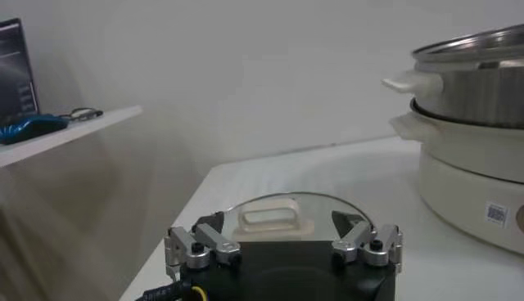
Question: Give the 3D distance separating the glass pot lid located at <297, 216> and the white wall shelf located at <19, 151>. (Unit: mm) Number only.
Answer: 379

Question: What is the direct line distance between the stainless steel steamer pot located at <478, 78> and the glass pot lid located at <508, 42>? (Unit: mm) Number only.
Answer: 237

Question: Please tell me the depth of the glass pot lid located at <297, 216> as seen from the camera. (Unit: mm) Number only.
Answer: 351

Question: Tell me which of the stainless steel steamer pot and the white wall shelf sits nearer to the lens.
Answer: stainless steel steamer pot

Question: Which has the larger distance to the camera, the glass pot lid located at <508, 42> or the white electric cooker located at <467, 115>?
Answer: glass pot lid

